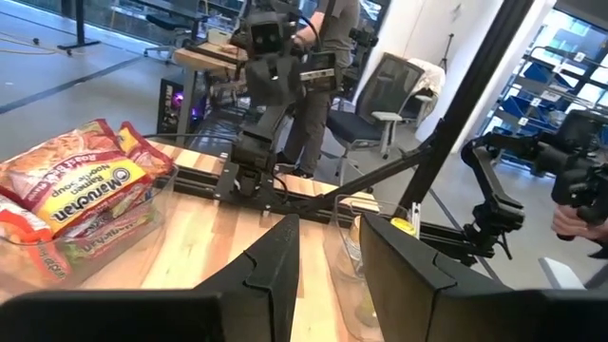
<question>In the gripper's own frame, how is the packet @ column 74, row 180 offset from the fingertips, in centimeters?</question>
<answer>29.8 cm left, then 8.1 cm down, then 25.4 cm forward</answer>
